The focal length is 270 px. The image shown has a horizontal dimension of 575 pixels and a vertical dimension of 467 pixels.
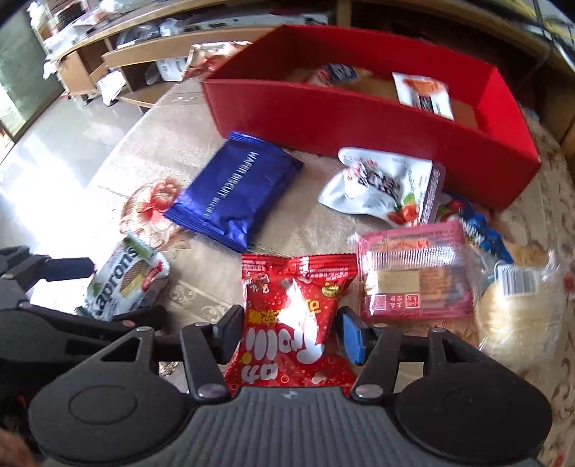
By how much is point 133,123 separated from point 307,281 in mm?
981

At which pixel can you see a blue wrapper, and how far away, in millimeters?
(482, 234), 158 millimeters

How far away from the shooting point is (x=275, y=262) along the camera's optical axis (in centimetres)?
15.4

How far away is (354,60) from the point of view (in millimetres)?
270

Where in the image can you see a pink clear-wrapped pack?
(413,273)

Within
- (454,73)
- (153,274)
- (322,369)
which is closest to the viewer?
(322,369)

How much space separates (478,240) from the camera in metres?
0.155

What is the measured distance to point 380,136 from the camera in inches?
6.97

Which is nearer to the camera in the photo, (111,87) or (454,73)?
(454,73)

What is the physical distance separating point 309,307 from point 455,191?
0.523 feet

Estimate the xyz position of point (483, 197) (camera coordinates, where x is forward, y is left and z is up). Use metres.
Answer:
(0.176, -0.160, 0.043)

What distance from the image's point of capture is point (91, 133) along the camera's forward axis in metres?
0.835

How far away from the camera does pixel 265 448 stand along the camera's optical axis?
0.128 feet

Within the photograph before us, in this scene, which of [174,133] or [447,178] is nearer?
[447,178]

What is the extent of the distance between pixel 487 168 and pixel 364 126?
99 millimetres

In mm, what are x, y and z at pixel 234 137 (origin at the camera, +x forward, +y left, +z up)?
(226, 51, 102)

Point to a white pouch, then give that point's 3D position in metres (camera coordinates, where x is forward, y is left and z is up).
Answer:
(385, 187), at (0.181, -0.068, 0.044)

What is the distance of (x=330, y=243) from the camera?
0.185 metres

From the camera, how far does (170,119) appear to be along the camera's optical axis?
27.5 centimetres

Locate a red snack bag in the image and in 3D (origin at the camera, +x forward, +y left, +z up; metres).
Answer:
(295, 316), at (0.131, -0.002, -0.034)

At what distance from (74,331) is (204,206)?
0.411 feet
